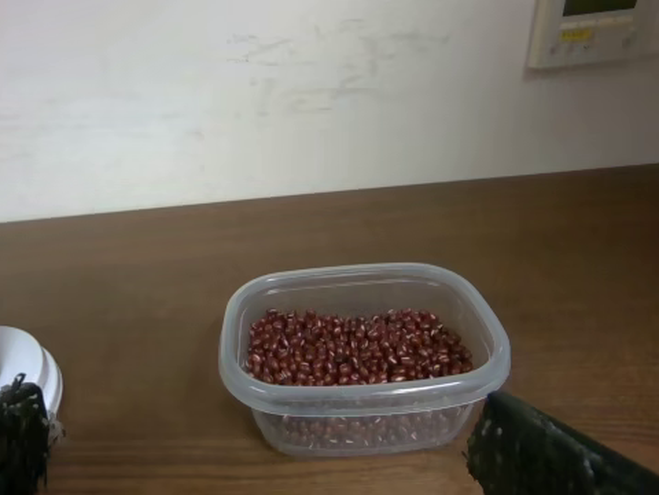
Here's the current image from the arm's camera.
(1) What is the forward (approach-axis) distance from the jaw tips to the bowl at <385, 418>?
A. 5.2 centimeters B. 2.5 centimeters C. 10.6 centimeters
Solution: C
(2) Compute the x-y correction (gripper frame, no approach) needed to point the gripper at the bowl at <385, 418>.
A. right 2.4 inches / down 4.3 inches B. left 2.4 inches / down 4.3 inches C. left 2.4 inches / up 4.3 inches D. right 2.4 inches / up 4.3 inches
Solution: A
